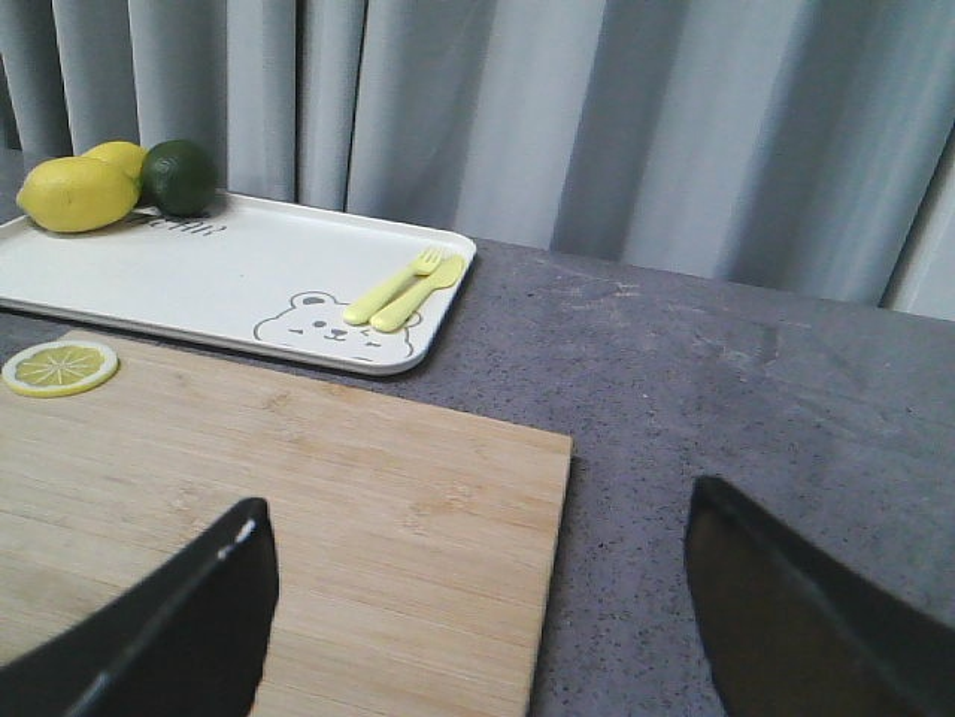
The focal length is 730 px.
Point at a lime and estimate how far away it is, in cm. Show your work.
Position in the image: (181, 175)
Edge pixels: (179, 139), (179, 215)
Size in pixels = 215 - 139 = 76 px
Actual size ≈ 6.9 cm
Depth = focal length * actual size / size in pixels = 730 * 6.9 / 76 = 66.3 cm
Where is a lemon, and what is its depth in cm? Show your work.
Position in the image: (70, 193)
Edge pixels: (77, 157), (77, 230)
Size in pixels = 230 - 157 = 73 px
Actual size ≈ 6.2 cm
Depth = focal length * actual size / size in pixels = 730 * 6.2 / 73 = 62.0 cm
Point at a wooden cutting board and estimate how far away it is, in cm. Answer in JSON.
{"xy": [415, 514], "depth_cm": 35.8}
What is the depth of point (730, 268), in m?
0.737
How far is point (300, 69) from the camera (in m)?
0.729
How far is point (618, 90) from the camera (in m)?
0.697
